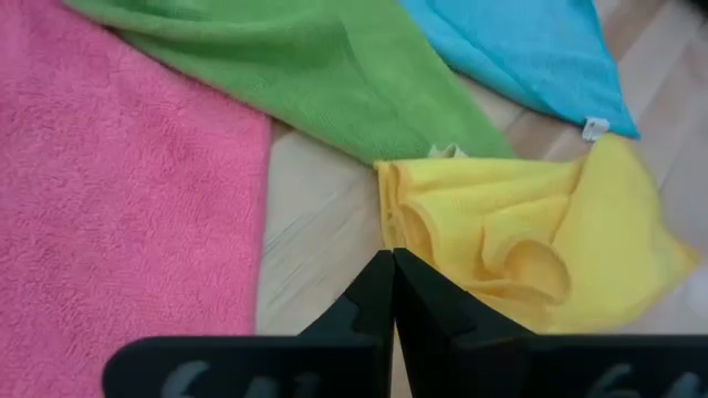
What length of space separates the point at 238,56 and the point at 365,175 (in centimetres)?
10.4

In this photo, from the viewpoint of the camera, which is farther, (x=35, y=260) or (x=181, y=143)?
(x=181, y=143)

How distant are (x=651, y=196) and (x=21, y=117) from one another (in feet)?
1.084

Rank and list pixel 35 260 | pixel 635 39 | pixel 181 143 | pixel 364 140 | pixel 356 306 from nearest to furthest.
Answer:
pixel 356 306, pixel 35 260, pixel 181 143, pixel 364 140, pixel 635 39

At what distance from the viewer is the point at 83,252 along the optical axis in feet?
0.539

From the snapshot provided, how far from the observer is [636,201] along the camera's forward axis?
187mm

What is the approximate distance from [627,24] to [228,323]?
47.1cm

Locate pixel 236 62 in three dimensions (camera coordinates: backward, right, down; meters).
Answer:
(-0.214, -0.073, -0.084)

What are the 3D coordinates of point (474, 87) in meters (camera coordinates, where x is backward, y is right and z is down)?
(-0.280, 0.092, -0.090)

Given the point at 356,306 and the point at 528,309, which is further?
the point at 528,309

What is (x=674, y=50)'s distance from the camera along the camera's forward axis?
376 mm

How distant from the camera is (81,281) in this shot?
0.160 m

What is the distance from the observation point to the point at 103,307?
15.9cm

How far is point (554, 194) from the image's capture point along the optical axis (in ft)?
0.643

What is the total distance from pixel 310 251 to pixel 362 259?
0.097 feet

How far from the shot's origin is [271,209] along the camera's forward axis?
0.661ft

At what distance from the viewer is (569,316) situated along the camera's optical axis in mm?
168

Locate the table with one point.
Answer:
(321, 232)
